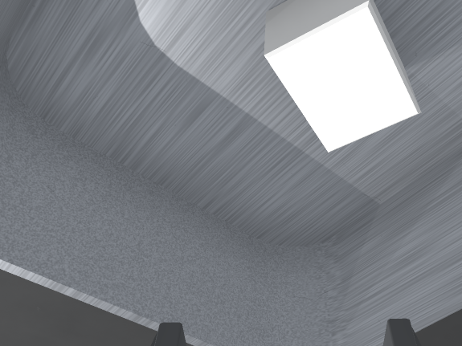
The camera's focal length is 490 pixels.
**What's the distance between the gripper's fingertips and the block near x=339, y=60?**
Approx. 113 millimeters

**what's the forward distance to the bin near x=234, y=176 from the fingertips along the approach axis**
Approx. 161 millimeters

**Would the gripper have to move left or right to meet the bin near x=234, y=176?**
Left

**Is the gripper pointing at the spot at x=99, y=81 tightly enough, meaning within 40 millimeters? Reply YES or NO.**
NO

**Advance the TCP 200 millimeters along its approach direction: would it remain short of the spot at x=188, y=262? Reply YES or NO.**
NO

